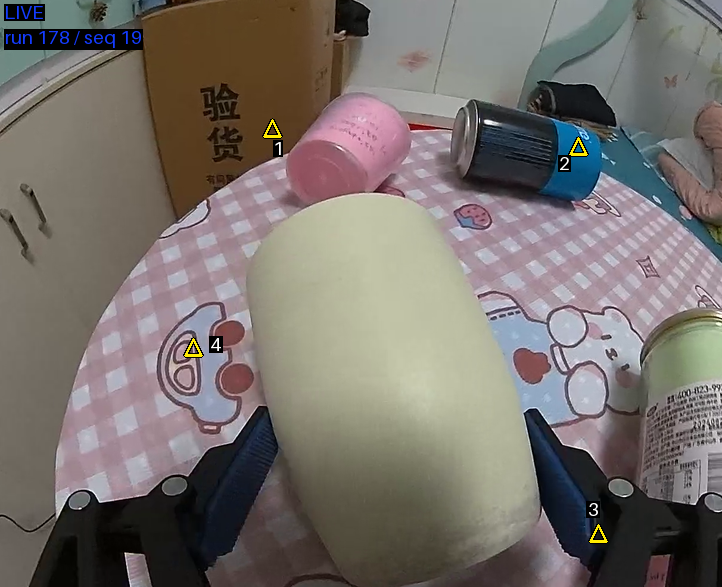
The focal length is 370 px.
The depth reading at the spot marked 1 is 0.825m.
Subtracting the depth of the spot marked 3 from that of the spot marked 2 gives 0.168m.
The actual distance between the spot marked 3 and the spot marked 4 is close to 0.171m.
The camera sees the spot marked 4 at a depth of 0.161m.
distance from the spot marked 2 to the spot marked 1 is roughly 0.774m
